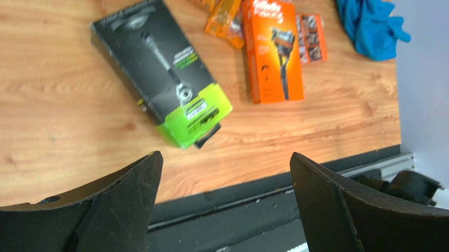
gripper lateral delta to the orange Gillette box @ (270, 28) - Right by 71mm.
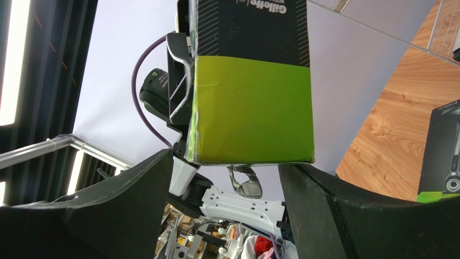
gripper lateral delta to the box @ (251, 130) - Right by 11mm.
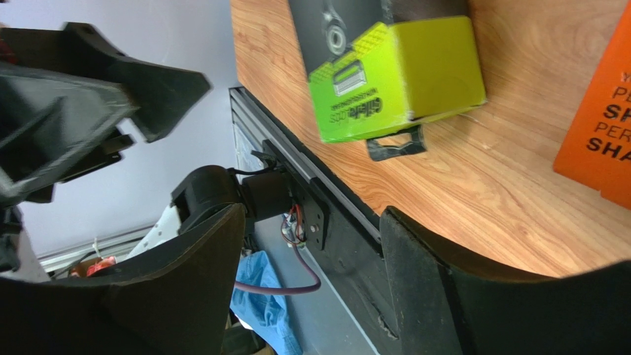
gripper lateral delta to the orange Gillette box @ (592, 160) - Right by 83mm.
